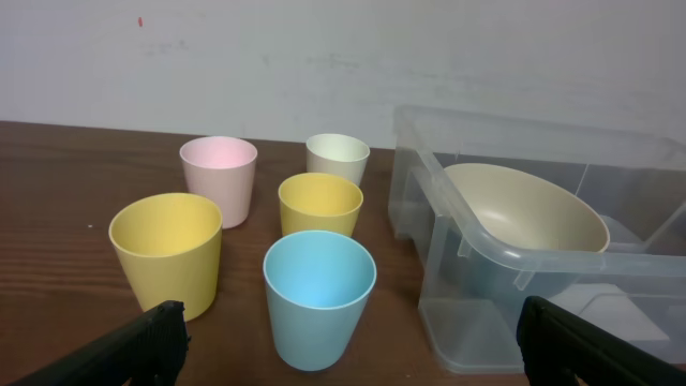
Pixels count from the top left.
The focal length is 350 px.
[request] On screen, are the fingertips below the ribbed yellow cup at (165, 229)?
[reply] Yes
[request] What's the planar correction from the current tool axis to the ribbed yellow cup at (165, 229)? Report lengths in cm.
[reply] Left: 15.1cm, then down: 8.4cm
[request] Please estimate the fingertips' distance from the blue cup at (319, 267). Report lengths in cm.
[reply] About 18.4cm
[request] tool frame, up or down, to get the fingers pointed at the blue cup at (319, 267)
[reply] Down
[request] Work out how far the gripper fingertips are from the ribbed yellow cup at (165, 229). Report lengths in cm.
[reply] About 24.8cm
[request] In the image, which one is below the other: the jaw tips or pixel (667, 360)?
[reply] Pixel (667, 360)
